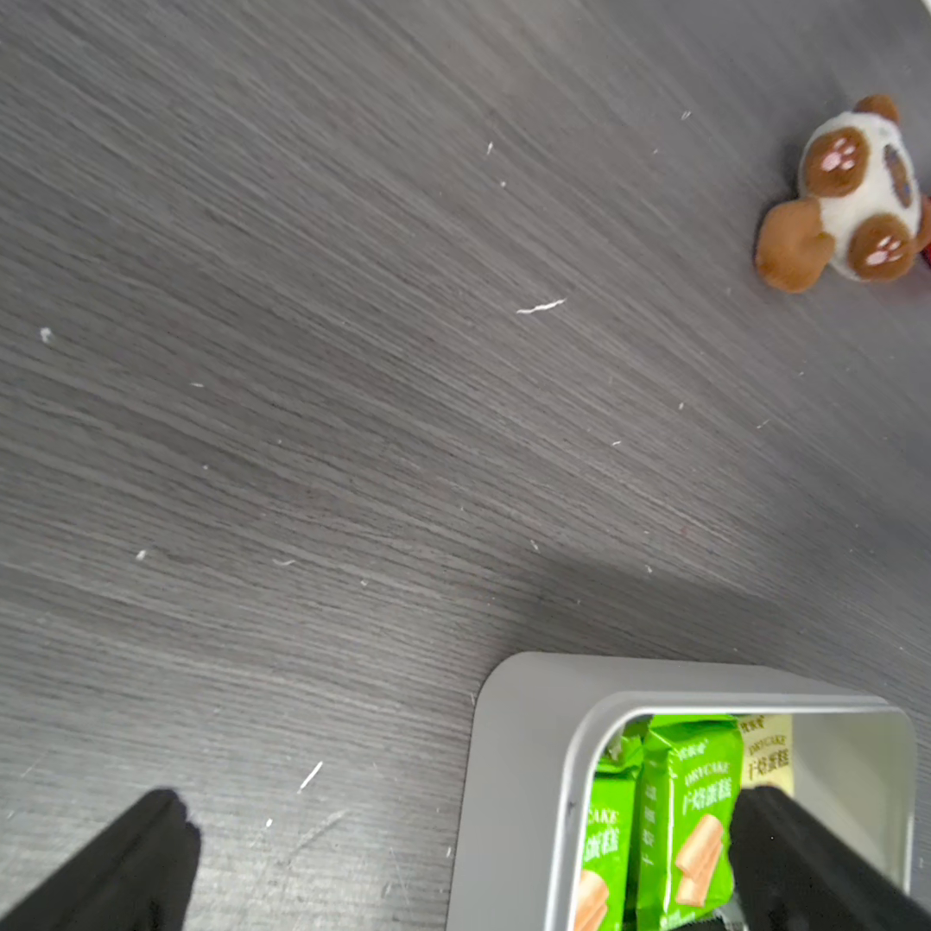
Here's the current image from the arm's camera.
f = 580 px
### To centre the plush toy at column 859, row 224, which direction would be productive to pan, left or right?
right

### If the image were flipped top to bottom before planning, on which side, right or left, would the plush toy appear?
right

